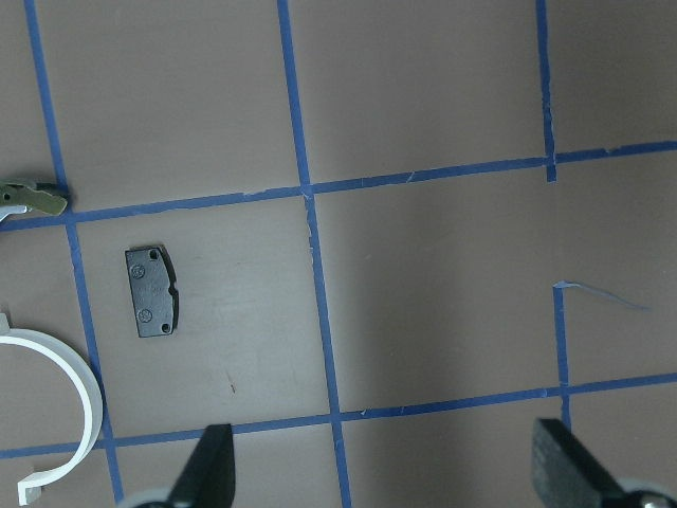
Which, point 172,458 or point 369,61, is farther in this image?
point 172,458

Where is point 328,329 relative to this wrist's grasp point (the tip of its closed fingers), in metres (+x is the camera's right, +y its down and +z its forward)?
(-0.026, 0.018, 0.343)

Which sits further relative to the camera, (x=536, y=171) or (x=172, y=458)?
(x=172, y=458)

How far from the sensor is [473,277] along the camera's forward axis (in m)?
0.50

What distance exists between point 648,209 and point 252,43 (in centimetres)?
42.2

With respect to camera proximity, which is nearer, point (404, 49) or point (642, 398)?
point (404, 49)

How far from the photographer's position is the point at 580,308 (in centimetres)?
50.1

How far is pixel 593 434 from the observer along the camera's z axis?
1.698ft

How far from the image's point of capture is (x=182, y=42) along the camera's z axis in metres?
0.47

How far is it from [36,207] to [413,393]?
0.41m

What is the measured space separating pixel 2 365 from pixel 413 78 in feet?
1.67

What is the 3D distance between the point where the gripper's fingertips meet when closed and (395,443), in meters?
0.39

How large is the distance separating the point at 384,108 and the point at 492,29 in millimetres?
126

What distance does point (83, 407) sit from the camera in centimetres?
51.1

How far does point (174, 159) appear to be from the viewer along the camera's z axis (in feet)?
1.58

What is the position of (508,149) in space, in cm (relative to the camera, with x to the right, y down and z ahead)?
(16.4, -10.4, 48.1)

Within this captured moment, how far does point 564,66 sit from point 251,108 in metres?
0.30

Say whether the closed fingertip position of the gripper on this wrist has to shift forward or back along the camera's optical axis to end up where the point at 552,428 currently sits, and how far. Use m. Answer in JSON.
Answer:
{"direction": "back", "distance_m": 0.025}

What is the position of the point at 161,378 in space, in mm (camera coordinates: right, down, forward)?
(-187, 127, 509)

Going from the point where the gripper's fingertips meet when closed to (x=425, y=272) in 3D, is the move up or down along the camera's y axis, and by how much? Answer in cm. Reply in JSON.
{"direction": "up", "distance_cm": 4.1}

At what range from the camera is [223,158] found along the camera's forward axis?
0.48 meters

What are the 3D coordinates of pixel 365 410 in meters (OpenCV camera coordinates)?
(0.025, 0.161, 0.514)

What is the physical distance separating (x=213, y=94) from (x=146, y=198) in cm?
12.1

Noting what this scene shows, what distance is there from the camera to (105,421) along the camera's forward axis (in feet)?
1.69

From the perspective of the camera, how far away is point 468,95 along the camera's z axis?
18.69 inches
